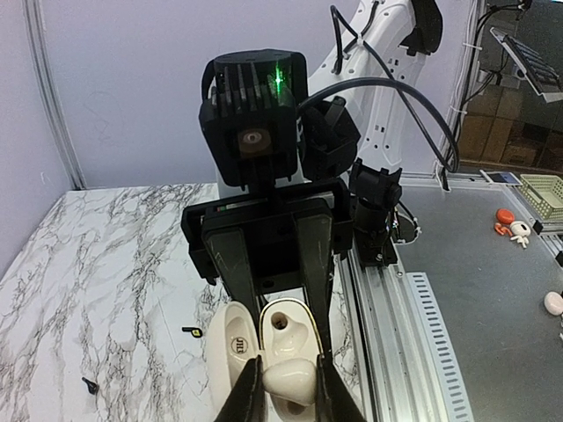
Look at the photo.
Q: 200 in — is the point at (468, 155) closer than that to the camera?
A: yep
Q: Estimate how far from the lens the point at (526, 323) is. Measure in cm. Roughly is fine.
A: Roughly 37 cm from the viewpoint.
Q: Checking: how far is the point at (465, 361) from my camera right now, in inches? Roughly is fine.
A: 13 in.
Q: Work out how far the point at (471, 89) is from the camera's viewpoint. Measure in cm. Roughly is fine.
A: It's roughly 55 cm from the lens.
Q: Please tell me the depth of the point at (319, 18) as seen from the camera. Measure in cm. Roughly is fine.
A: Looks like 51 cm.
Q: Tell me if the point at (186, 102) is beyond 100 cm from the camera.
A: nope
